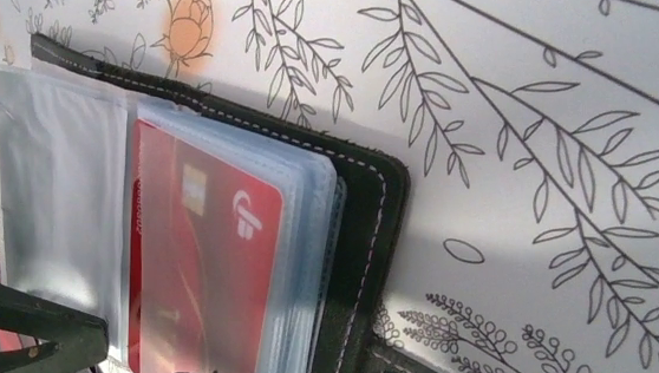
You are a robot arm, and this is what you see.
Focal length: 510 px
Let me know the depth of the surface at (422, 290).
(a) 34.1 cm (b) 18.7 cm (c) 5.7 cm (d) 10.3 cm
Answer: d
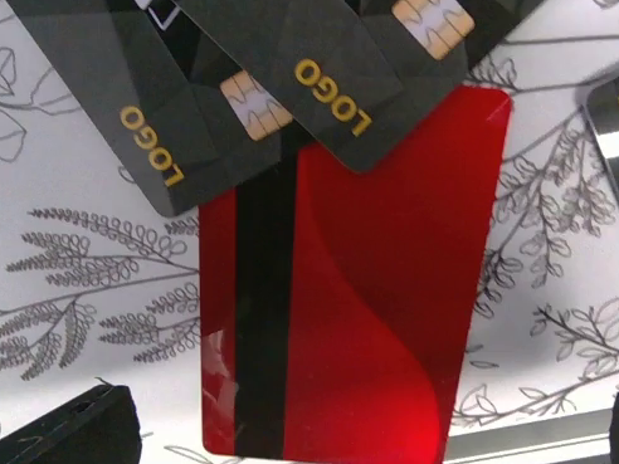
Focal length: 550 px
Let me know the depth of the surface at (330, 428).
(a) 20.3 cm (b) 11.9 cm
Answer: b
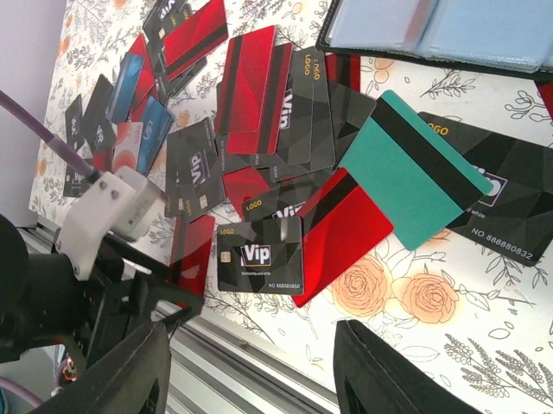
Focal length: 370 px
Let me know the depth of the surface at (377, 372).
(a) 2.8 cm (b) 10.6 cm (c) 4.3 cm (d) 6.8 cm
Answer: d
